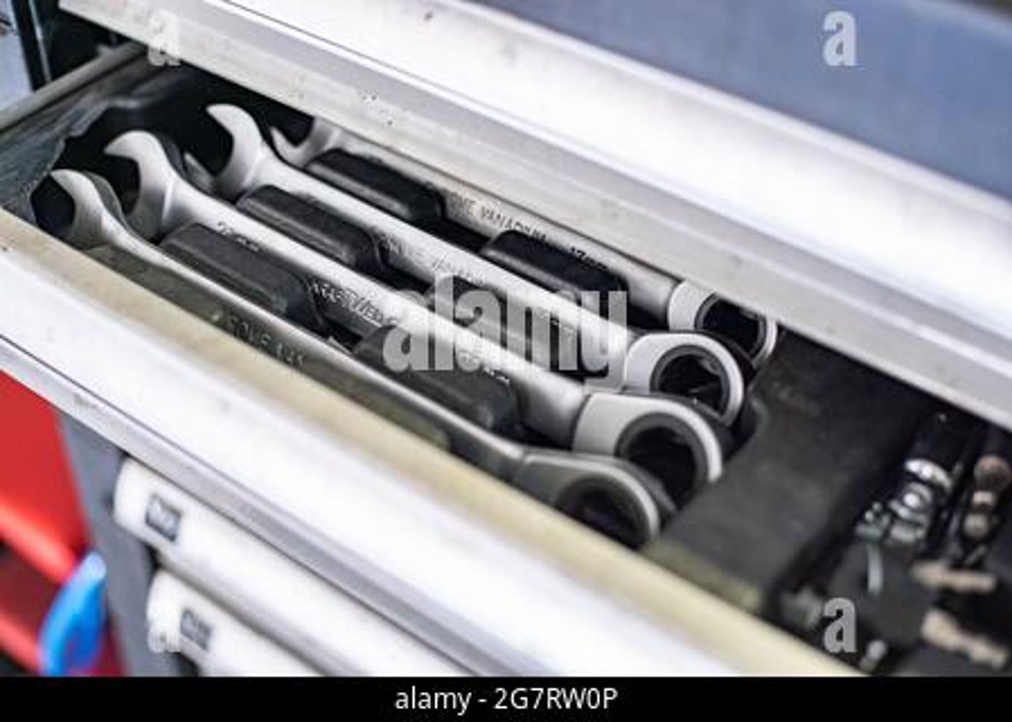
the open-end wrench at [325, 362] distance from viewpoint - 27.0 in.
